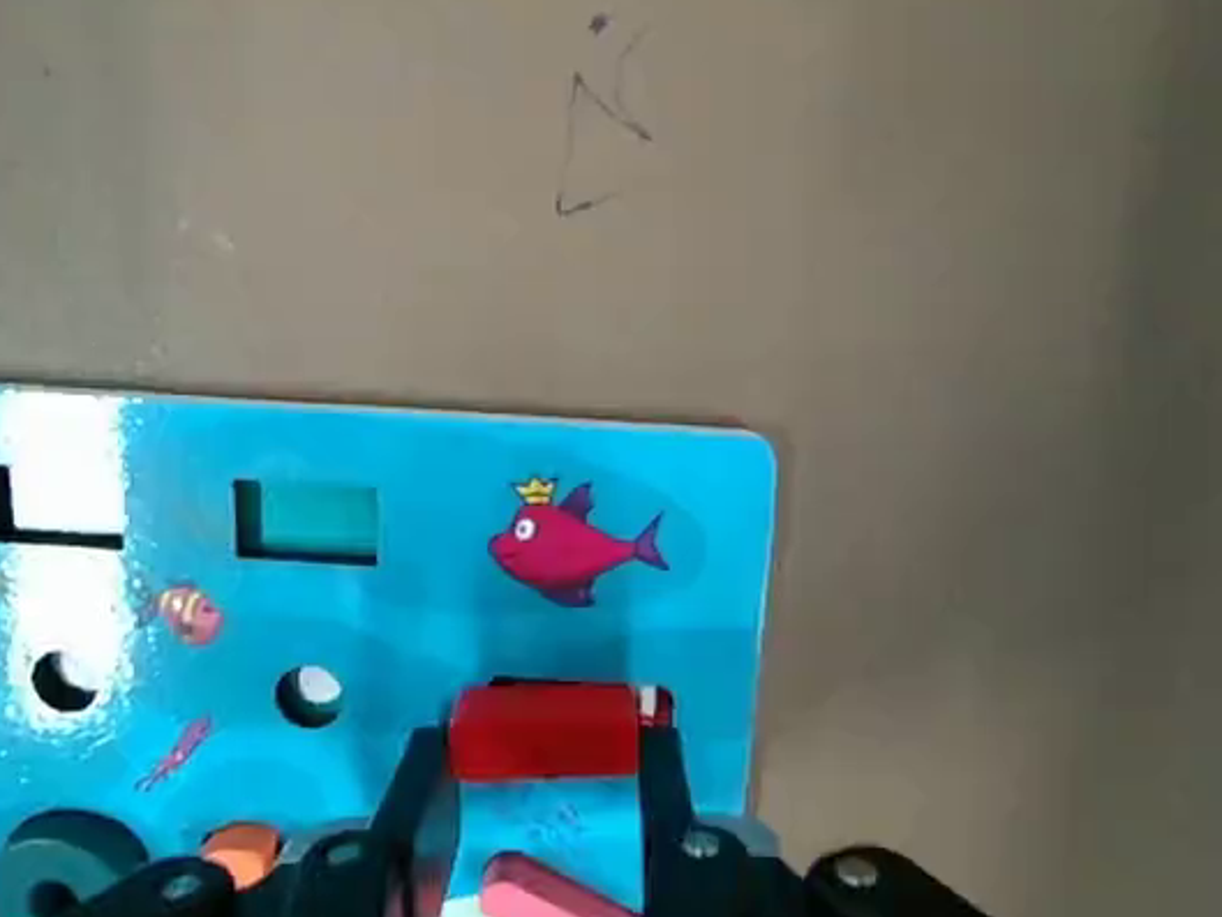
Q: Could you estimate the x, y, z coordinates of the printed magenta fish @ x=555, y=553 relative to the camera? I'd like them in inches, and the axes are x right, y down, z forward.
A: (-0.3, 0.7, 6.2)
